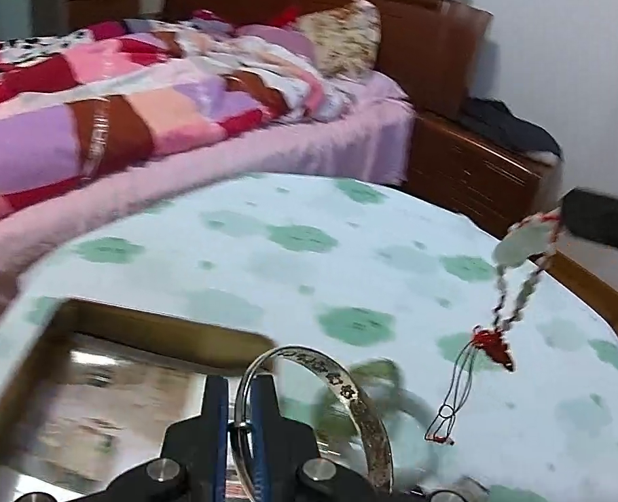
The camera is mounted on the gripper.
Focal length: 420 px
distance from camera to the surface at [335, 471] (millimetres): 77
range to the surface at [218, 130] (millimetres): 975
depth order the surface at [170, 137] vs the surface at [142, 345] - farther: surface at [170, 137]
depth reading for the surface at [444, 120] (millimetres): 1508
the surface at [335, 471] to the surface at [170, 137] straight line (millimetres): 904
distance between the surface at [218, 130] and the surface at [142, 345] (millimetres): 801
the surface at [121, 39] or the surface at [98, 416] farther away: surface at [121, 39]
